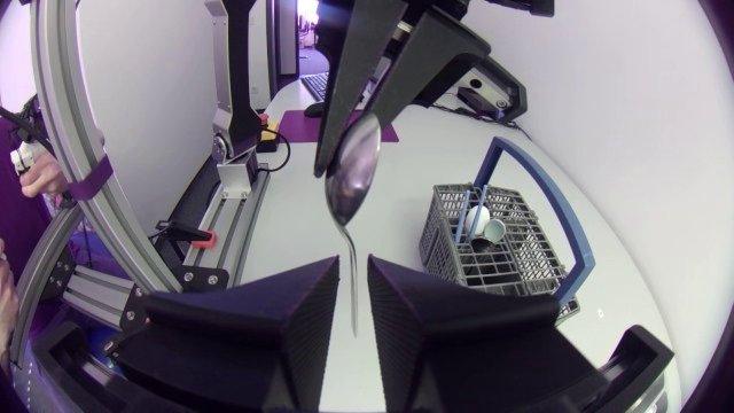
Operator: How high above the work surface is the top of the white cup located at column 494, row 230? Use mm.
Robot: Its top is 146 mm up.
